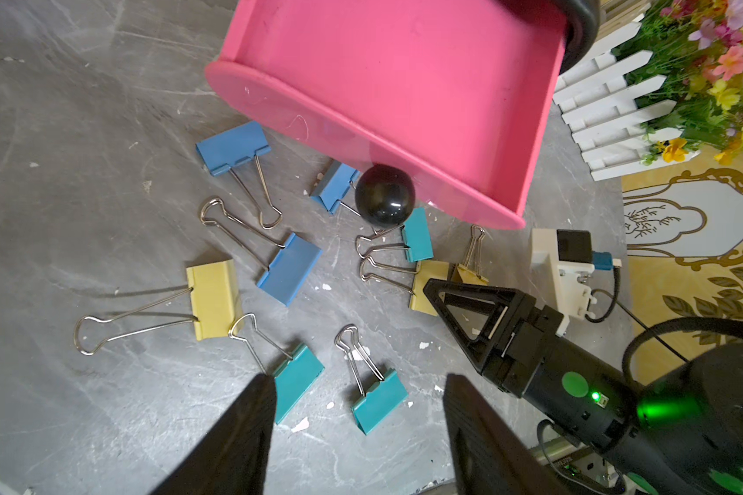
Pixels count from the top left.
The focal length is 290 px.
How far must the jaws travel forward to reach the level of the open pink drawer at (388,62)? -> About 0.120 metres along the axis.
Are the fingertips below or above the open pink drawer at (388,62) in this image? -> The fingertips appear below the open pink drawer at (388,62) in the image.
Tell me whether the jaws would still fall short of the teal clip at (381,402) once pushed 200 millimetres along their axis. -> No
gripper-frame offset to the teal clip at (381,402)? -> The gripper should go 0.024 metres to the right, 0.162 metres down and 0.104 metres forward.
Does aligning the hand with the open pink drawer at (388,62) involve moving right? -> Yes
